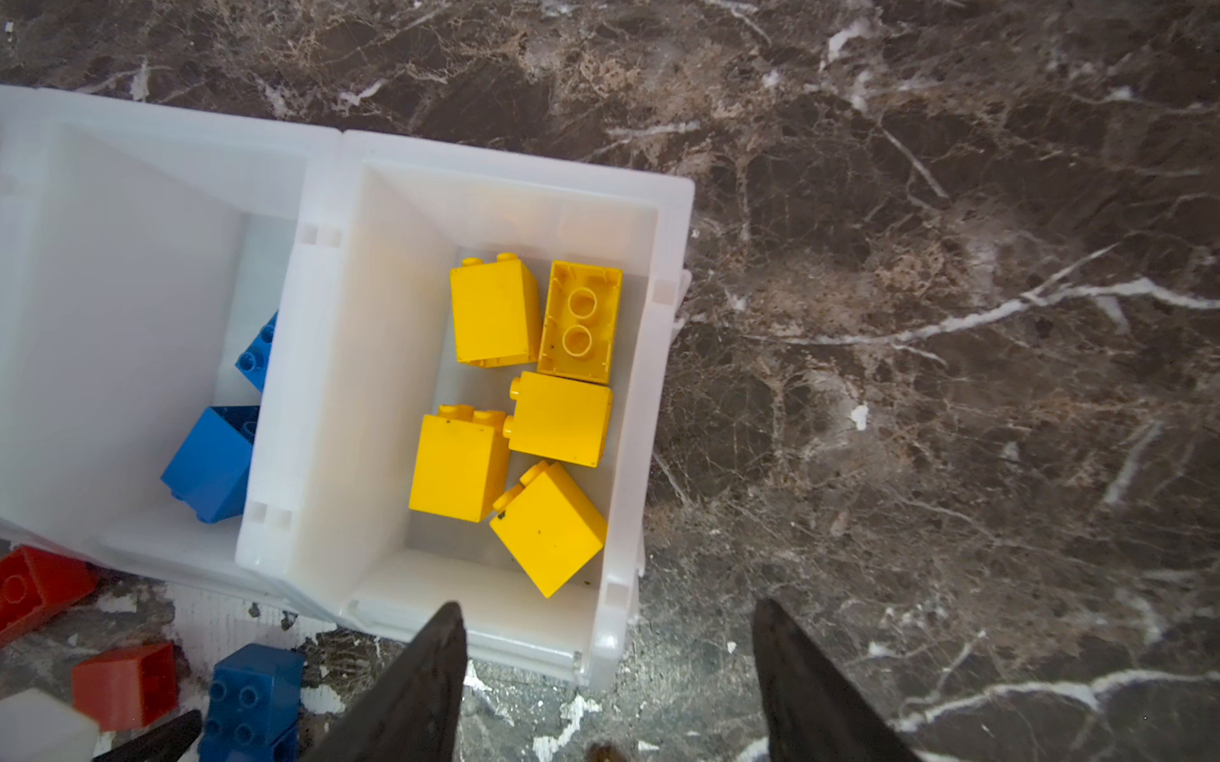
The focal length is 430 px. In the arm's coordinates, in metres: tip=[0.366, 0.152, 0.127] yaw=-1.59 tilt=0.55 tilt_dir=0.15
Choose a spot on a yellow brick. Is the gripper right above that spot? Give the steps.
Yellow brick: pixel (548, 525)
Where the gripper would land: (615, 566)
Offset right in the picture ≈ -0.031 m
Offset up in the picture ≈ 0.000 m
Picture right, in the arm's axes = (cos(yaw), sin(yaw)) = (cos(-1.59), sin(-1.59)) = (-0.019, -1.000)
Picture up, in the arm's axes = (-sin(yaw), cos(yaw)) = (1.000, -0.019)
Move = offset right × picture right + offset up × picture up = -0.031 × (-0.019, -1.000) + 0.000 × (1.000, -0.019) = (0.001, 0.031) m
Goal = tip + move = (0.366, 0.152) + (0.001, 0.031) = (0.367, 0.183) m
Distance to move = √(0.001² + 0.031²) = 0.031 m
Lined up (within 0.02 m)? 0.031 ≥ 0.02, so no
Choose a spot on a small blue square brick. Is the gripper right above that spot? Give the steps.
Small blue square brick: pixel (205, 477)
Where the gripper would land: (615, 566)
Offset right in the picture ≈ -0.186 m
Offset up in the picture ≈ 0.017 m
Picture right, in the arm's axes = (cos(yaw), sin(yaw)) = (cos(-1.59), sin(-1.59)) = (-0.019, -1.000)
Picture up, in the arm's axes = (-sin(yaw), cos(yaw)) = (1.000, -0.019)
Move = offset right × picture right + offset up × picture up = -0.186 × (-0.019, -1.000) + 0.017 × (1.000, -0.019) = (0.021, 0.186) m
Goal = tip + move = (0.366, 0.152) + (0.021, 0.186) = (0.387, 0.338) m
Distance to move = √(0.021² + 0.186²) = 0.187 m
Lined up (within 0.02 m)? 0.187 ≥ 0.02, so no
